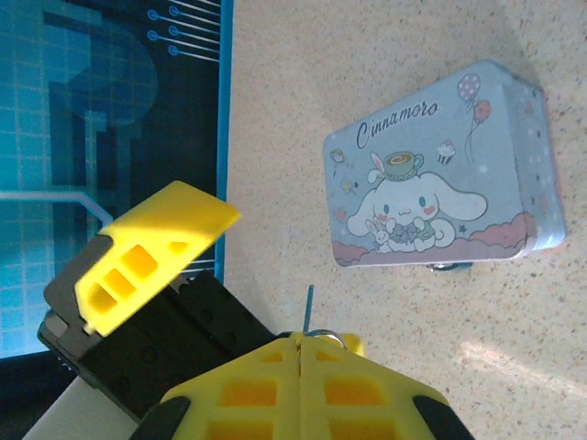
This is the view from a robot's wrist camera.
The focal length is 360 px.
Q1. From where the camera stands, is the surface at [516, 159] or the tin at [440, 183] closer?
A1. The surface at [516, 159]

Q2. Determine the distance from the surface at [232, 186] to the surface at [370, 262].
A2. 44.3 cm

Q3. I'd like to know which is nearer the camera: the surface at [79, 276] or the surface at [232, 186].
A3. The surface at [79, 276]

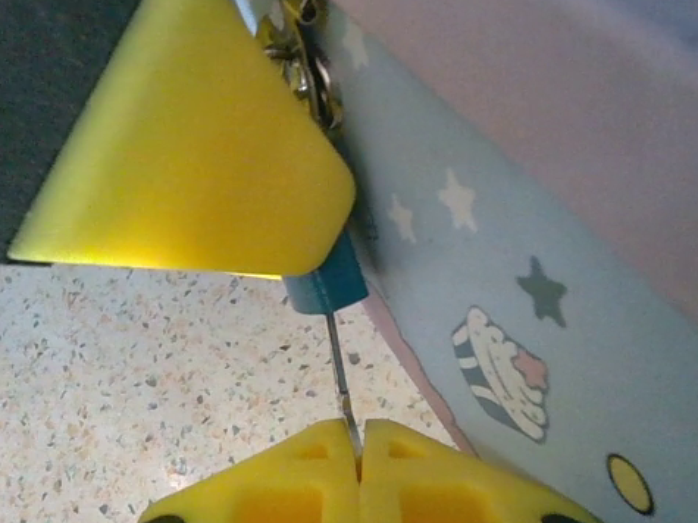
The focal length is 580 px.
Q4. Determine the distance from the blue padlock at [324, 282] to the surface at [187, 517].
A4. 3.5 cm

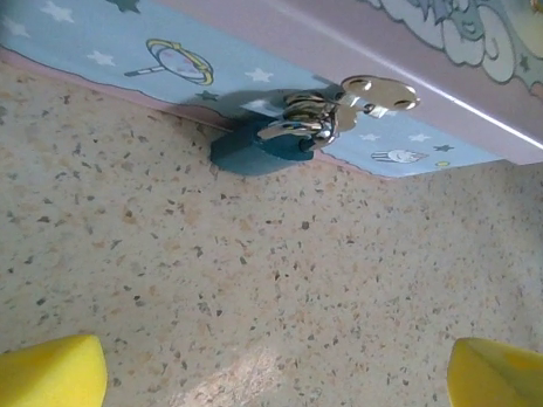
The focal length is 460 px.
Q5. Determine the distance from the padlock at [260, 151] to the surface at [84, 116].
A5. 5.1 cm

